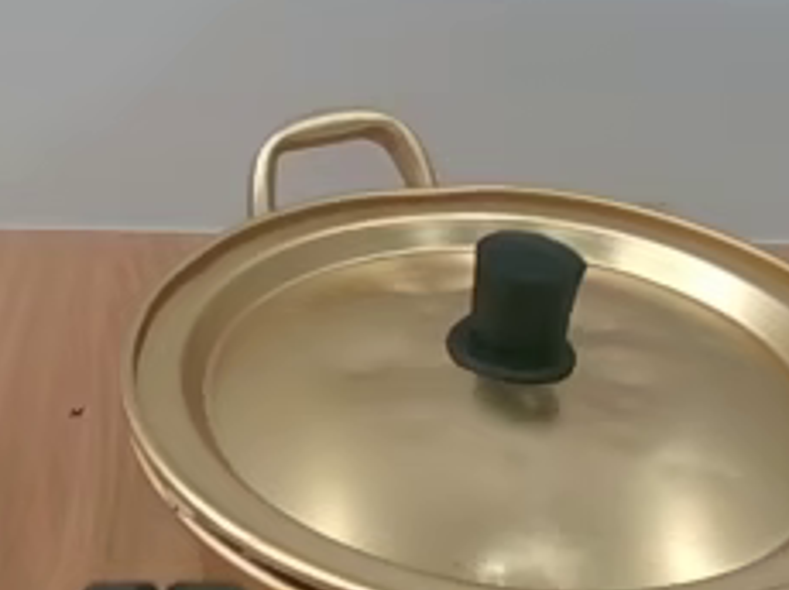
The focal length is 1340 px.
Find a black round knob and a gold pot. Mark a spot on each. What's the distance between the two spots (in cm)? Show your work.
Black round knob: pixel (509, 337), depth ≈ 27.6 cm
Gold pot: pixel (554, 468), depth ≈ 25.7 cm
Offset in the image plane ≈ 2.5 cm
Depth offset = 27.6 - 25.7 = 1.9 cm
Distance = sqrt(offset in the image plane^2 + depth offset^2) = sqrt(2.5^2 + 1.9^2) = 3.1 cm
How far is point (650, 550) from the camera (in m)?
0.241
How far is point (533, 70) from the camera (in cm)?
46.6
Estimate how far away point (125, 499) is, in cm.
36.2
